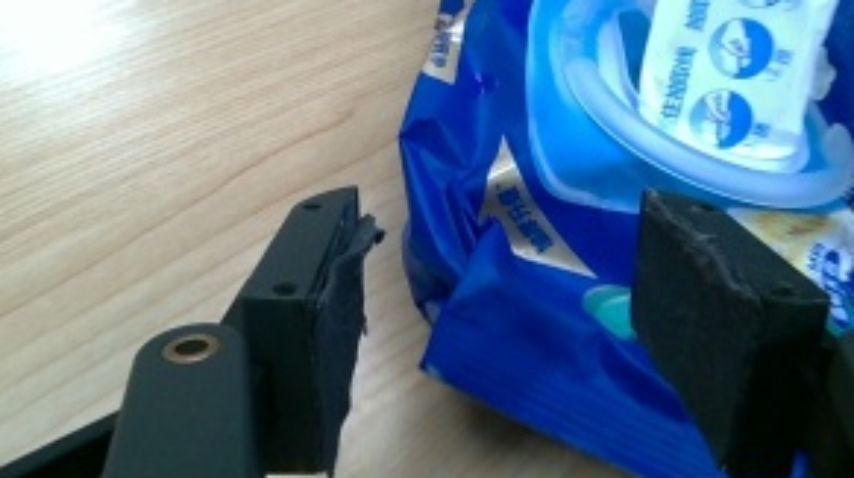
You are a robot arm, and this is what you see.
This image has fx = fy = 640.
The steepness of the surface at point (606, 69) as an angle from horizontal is 5°.
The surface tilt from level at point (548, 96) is 24°.
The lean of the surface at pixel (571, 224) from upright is 46°.
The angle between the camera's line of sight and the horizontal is 54°.
